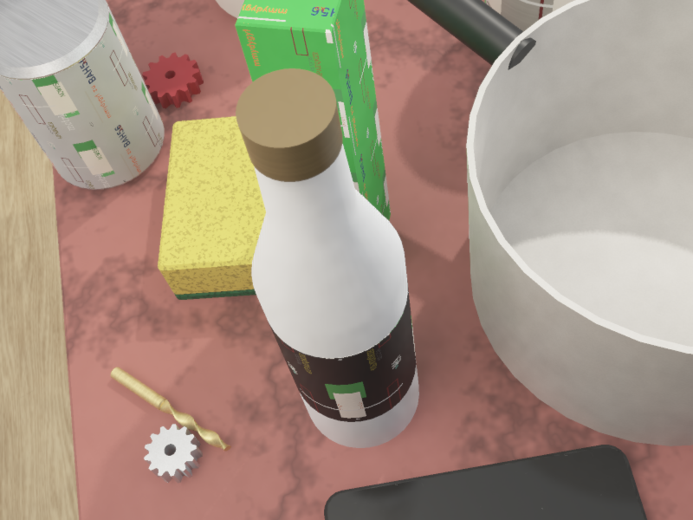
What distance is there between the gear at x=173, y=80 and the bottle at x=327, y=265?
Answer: 31 cm
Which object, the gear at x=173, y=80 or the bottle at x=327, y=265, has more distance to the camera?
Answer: The gear
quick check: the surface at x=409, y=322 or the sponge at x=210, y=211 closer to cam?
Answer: The surface at x=409, y=322
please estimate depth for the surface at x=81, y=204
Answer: 53 cm
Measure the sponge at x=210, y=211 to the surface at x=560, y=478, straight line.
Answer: 23 cm
